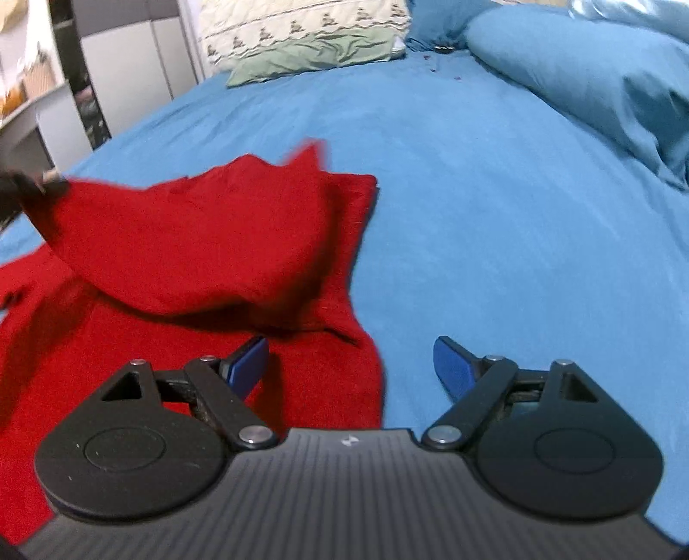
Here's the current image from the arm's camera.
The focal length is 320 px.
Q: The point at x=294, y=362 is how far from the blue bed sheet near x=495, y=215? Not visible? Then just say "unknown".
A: about 0.170 m
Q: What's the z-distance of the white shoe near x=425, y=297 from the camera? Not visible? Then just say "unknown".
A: unknown
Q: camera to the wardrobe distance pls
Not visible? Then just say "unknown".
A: about 0.963 m
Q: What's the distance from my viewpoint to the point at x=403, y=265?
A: about 0.186 m
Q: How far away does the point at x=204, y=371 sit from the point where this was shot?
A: about 0.086 m
